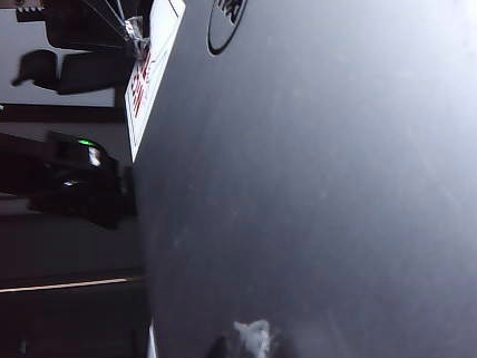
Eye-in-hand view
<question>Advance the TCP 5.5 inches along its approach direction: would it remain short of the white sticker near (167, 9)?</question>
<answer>Yes</answer>
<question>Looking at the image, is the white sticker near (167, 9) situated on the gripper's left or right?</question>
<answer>Left</answer>
